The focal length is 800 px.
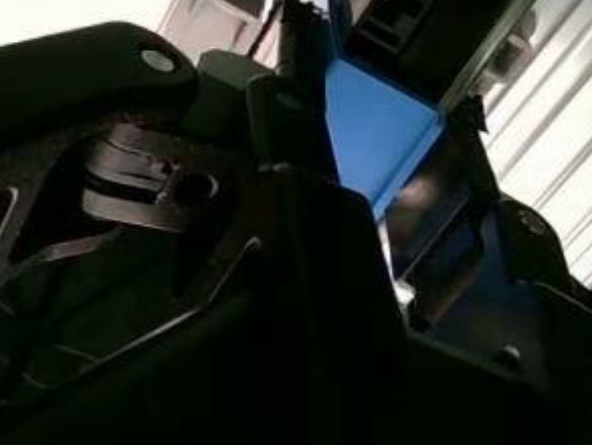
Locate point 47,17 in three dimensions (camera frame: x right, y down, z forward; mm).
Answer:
(-163, -134, 514)

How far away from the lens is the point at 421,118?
0.432 ft

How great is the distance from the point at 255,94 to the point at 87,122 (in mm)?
28

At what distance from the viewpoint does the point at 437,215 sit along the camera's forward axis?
134 millimetres

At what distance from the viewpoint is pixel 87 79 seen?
3.79 inches

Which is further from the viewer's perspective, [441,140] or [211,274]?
[441,140]

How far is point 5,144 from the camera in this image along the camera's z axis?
84 millimetres

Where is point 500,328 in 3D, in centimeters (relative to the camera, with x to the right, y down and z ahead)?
(2.7, 1.4, 10.5)

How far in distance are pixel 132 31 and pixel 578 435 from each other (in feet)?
0.245

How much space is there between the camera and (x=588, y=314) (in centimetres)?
10.1

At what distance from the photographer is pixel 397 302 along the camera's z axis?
87 mm

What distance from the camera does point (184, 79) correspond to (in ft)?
0.349

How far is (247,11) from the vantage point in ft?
1.522

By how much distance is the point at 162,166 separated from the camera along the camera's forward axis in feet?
0.349

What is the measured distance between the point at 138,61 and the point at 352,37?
0.044 metres

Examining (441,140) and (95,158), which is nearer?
(95,158)

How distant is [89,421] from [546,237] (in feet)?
0.259

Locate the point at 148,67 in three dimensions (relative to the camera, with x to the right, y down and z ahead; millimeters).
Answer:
(-19, -20, 104)

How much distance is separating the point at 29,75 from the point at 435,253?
0.070 metres

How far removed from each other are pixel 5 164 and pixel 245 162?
33 mm

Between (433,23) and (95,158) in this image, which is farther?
(433,23)
